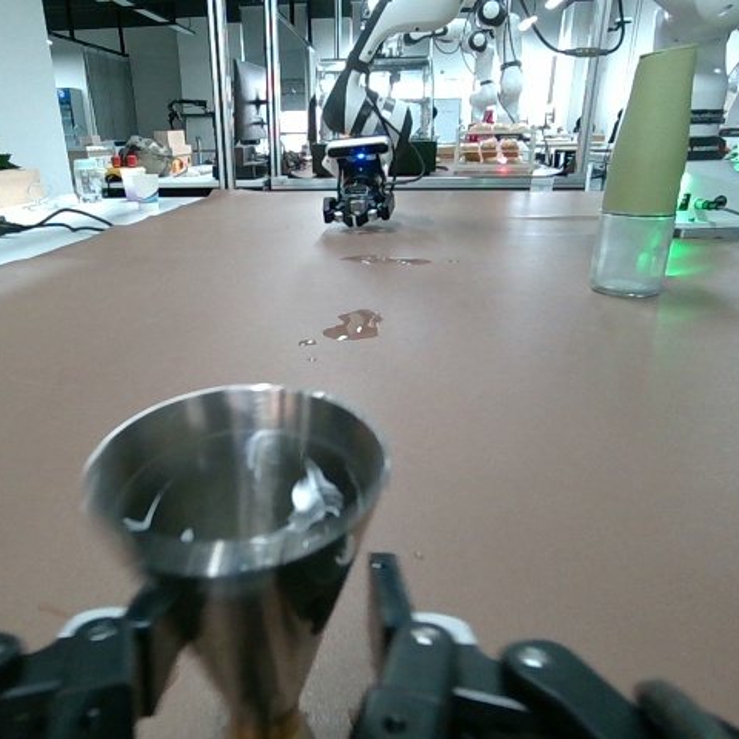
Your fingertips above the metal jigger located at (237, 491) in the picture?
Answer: No.
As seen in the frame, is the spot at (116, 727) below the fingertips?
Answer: Yes.
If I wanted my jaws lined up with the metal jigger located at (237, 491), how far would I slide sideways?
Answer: Left by 0.7 cm.
